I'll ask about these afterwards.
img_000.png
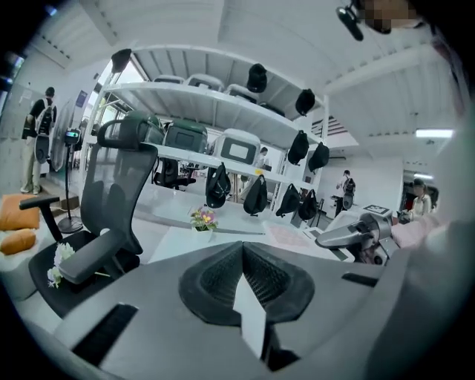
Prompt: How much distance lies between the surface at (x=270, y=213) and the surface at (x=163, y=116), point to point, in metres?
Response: 1.668 m

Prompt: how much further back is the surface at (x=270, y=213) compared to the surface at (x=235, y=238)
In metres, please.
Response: 0.698 m

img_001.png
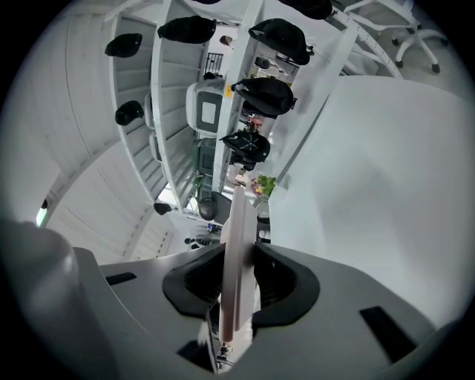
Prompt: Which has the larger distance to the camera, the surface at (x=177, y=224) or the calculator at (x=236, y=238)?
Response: the surface at (x=177, y=224)

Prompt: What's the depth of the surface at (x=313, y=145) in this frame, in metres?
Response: 0.335 m

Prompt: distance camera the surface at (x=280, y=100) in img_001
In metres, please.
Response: 0.363 m

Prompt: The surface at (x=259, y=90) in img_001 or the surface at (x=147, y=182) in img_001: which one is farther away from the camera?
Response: the surface at (x=147, y=182) in img_001

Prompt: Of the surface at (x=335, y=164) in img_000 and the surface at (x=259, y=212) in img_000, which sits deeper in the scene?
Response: the surface at (x=335, y=164) in img_000

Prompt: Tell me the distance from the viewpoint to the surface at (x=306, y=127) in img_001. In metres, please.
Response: 0.446 m

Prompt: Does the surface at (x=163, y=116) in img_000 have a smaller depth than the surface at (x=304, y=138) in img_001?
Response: no

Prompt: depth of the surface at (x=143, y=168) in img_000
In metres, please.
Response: 0.444 m

